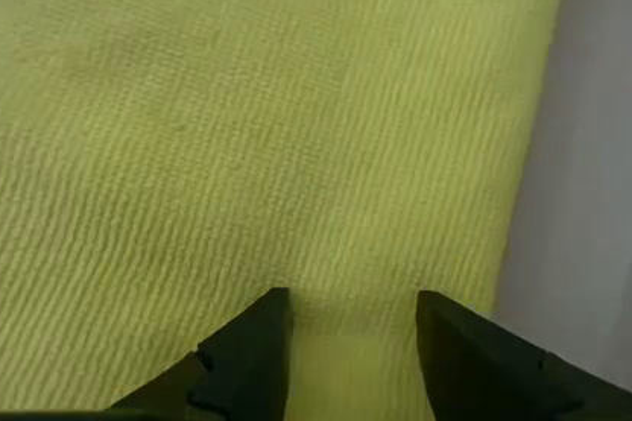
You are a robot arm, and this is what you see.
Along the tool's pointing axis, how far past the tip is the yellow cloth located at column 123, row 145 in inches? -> 0.4 inches
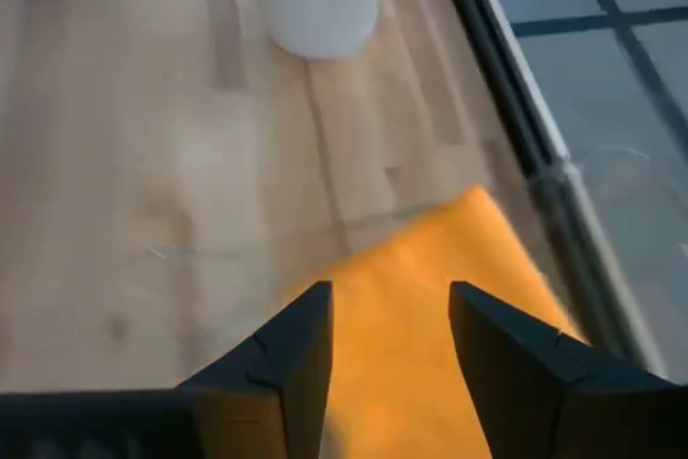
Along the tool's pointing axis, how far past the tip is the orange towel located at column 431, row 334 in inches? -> 4.4 inches
